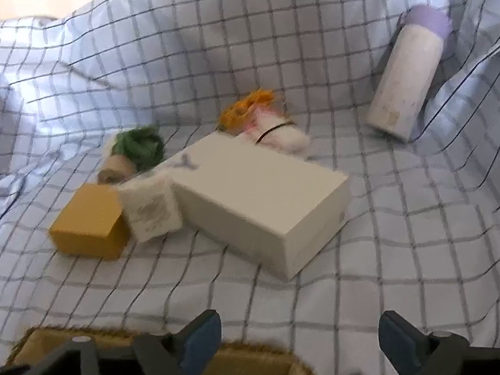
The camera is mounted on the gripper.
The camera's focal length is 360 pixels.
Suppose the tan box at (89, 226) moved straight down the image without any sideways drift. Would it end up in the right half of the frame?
no
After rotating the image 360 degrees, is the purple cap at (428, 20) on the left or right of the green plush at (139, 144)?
right
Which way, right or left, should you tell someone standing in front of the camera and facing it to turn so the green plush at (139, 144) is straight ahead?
right
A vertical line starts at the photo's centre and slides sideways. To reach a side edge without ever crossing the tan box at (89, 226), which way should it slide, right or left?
right
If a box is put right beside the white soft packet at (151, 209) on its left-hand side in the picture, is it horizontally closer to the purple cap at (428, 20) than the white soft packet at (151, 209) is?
no
